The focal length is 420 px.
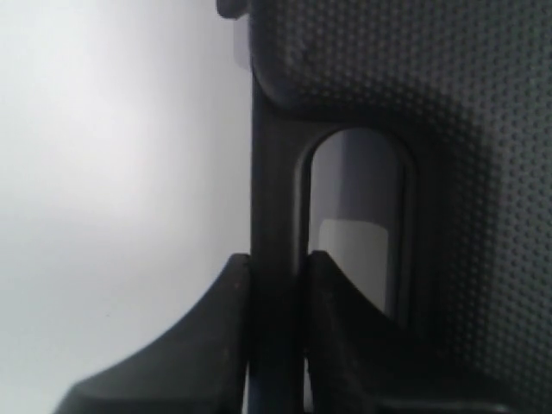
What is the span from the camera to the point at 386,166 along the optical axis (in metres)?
0.145

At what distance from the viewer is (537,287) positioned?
86mm

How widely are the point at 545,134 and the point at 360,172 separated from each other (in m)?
0.068

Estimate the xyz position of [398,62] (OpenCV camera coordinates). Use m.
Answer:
(0.024, -0.025, 0.084)

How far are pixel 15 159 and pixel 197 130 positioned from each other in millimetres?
76

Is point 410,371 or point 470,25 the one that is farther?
point 470,25

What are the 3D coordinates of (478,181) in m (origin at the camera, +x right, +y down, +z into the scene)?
(0.041, -0.001, 0.086)

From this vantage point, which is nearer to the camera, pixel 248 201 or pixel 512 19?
pixel 512 19

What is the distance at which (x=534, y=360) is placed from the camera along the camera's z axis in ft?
0.286

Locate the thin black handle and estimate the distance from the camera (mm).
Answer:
(273,172), 101 mm

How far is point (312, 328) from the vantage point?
0.311 ft

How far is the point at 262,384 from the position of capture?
0.345 ft

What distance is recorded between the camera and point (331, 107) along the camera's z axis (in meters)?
0.089

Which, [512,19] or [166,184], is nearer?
[512,19]

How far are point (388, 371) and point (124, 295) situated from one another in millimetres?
134

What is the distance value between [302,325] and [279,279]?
0.013 metres

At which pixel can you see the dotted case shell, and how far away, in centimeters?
(466, 128), 8.5 centimeters

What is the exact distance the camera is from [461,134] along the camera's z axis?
3.37 inches

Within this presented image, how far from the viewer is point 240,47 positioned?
0.150m
